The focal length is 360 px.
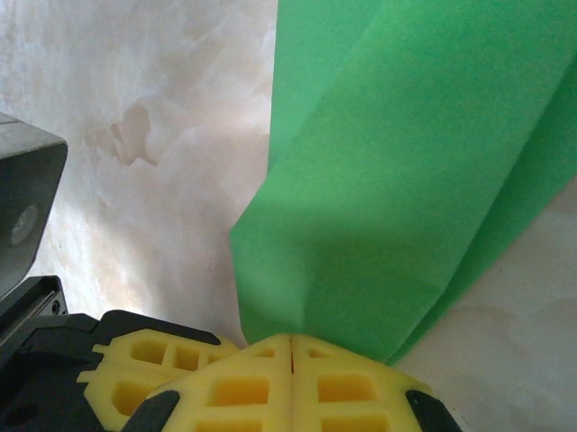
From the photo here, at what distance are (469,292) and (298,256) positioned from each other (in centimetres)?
4.0

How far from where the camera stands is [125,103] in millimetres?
159

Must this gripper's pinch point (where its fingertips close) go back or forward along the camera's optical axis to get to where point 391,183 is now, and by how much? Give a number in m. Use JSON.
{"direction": "back", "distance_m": 0.019}

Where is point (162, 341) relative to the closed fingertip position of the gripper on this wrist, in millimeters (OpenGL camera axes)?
(-41, -4, -21)

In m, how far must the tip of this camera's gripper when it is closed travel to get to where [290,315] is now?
0.010

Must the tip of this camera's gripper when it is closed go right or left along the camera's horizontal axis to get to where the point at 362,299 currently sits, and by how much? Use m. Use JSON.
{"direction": "right", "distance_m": 0.017}

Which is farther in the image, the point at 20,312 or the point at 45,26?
the point at 45,26

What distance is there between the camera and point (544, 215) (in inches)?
2.46

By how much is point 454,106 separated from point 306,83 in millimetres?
39

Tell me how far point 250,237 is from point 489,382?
0.215 feet

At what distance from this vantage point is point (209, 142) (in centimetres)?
12.3

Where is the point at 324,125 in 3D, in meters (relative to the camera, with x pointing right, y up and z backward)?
(0.008, 0.021, -0.080)

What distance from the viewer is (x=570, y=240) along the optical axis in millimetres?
61

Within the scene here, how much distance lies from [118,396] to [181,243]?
2.61 inches

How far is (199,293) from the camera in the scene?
14.4cm

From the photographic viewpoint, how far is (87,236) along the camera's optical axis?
22.3 centimetres

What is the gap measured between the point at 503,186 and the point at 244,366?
0.062 meters

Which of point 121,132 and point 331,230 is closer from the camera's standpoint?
point 331,230

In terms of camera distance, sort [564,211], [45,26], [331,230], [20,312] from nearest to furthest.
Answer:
[564,211] < [331,230] < [20,312] < [45,26]

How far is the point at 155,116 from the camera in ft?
0.474

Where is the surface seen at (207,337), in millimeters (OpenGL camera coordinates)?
(-28, -41, -124)

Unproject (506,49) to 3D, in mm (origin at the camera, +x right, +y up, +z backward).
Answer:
(37, 29, -59)

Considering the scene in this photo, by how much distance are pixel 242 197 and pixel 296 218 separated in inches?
1.28

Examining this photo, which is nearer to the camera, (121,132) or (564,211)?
(564,211)

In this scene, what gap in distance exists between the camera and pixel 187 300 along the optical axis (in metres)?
0.151

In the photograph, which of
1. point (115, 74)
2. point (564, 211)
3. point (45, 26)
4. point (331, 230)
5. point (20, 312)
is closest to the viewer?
point (564, 211)

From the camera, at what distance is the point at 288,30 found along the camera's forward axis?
0.302 ft
